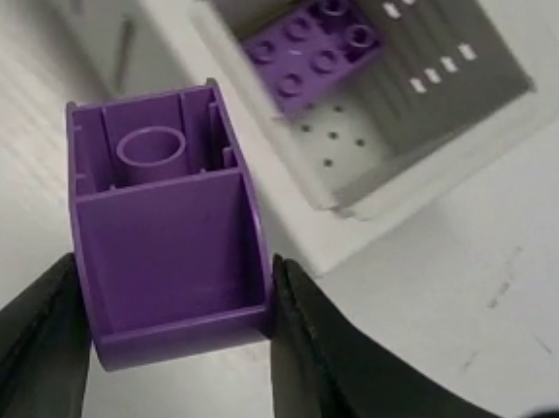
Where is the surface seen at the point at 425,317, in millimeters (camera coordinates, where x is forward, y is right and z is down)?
(357, 66, 50)

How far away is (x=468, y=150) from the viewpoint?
22.7 cm

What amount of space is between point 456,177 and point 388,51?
8.5 cm

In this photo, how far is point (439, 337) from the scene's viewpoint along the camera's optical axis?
0.357 m

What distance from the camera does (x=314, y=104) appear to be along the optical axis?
1.089 ft

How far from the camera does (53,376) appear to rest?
0.104 metres

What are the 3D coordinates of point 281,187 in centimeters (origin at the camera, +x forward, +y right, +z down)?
(21.3, 0.0, -0.6)

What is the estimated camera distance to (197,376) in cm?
32.9

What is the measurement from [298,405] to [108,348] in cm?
4.9

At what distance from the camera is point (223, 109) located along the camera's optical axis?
0.148 m

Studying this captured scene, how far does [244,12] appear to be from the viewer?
26.8 centimetres

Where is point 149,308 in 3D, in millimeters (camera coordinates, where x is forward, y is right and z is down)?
(140, -24, 18)

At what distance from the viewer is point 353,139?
0.334 metres

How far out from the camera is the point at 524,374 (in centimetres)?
36.5

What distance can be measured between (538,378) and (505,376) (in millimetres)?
17

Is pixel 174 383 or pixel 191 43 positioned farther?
pixel 174 383

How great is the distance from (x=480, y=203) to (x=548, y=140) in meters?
0.049

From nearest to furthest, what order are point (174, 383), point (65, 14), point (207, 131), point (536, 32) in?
point (207, 131) < point (536, 32) < point (65, 14) < point (174, 383)

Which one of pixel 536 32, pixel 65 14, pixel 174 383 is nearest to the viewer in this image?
pixel 536 32

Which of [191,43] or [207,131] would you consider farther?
[191,43]

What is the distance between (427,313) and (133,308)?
0.239m

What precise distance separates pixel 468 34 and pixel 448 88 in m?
0.029
